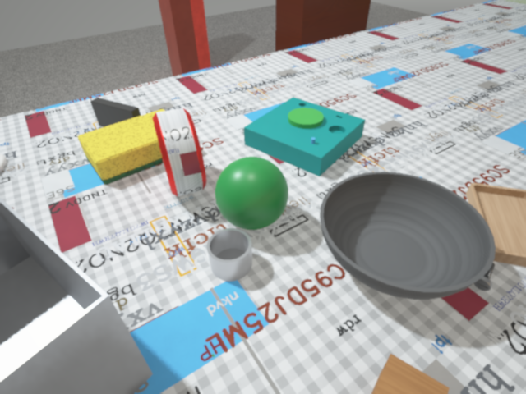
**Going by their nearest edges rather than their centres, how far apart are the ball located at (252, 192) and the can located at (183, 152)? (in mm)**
18 millimetres

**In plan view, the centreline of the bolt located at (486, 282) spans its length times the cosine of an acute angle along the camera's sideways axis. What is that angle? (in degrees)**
50°

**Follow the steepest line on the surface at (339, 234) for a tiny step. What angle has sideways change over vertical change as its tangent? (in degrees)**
47°

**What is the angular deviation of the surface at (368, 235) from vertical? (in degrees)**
88°

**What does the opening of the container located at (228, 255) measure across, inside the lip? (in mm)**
31 millimetres

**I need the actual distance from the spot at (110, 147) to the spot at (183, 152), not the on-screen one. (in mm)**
121 millimetres

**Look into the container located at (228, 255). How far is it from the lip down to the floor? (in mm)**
23 millimetres

